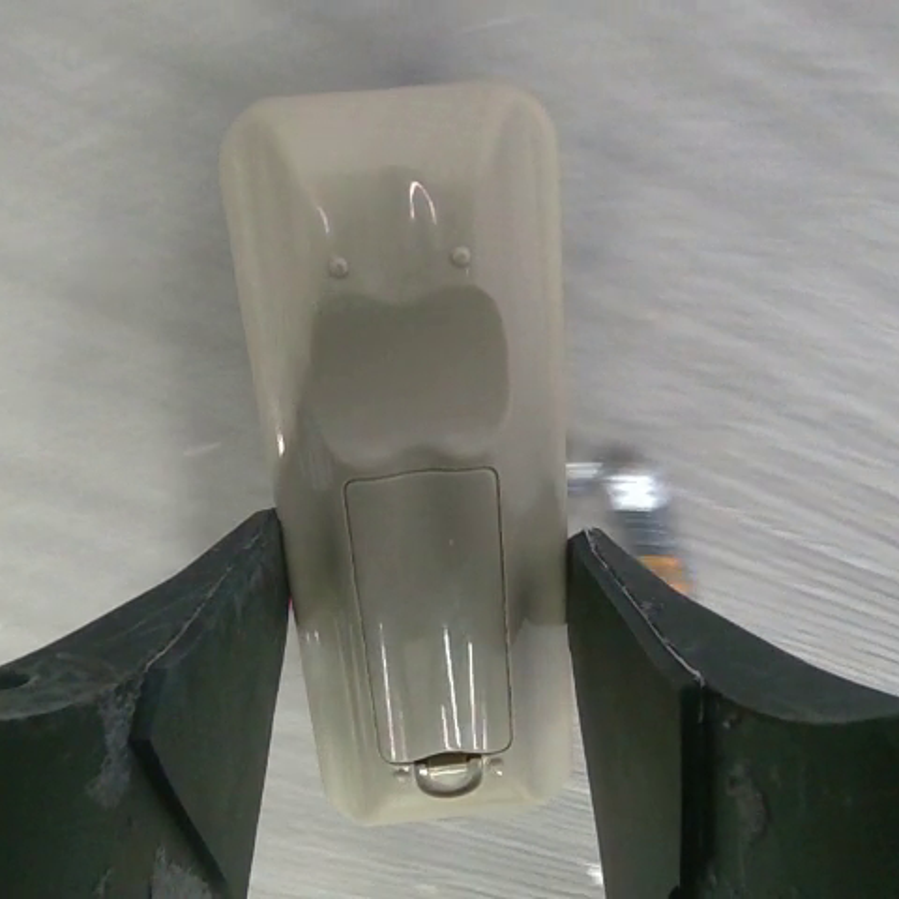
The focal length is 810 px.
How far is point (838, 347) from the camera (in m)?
0.189
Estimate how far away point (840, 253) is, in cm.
18.2
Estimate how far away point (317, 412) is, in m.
0.122
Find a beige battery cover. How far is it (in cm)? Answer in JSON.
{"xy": [390, 186], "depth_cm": 11.4}
